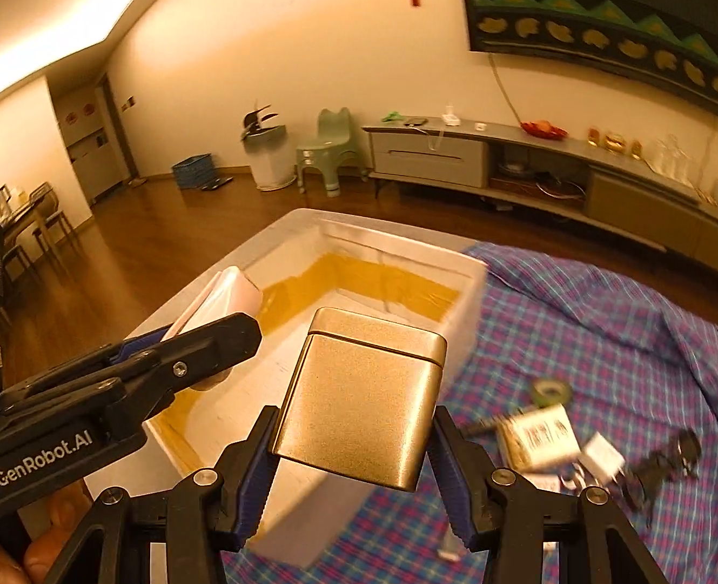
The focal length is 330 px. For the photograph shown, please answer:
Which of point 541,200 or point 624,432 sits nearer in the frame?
point 624,432

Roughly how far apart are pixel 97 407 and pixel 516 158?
6.072ft

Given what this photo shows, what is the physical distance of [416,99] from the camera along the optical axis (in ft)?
5.37

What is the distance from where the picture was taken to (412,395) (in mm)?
96

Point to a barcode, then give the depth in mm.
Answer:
(541,439), 247 mm

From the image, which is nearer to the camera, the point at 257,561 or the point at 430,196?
the point at 257,561

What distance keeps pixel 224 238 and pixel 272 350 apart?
1.61m

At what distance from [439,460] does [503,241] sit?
1.48 metres

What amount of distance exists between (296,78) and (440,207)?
134.4 cm

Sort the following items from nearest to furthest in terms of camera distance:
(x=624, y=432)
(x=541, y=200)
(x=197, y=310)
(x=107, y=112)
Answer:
(x=197, y=310), (x=624, y=432), (x=541, y=200), (x=107, y=112)

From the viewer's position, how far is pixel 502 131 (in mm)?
1342

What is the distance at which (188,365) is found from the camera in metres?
0.10

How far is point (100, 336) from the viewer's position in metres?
1.27

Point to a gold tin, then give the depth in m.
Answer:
[362,393], 0.095 m

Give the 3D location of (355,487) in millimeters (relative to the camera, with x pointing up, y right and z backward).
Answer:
(-143, -2, -214)

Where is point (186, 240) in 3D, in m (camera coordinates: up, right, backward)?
(0.353, -1.109, -1.929)

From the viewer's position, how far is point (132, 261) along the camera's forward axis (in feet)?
6.17

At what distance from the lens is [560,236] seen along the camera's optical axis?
138.2cm

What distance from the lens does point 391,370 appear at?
0.326 ft

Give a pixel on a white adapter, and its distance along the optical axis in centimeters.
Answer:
(603,455), 22.1 centimeters
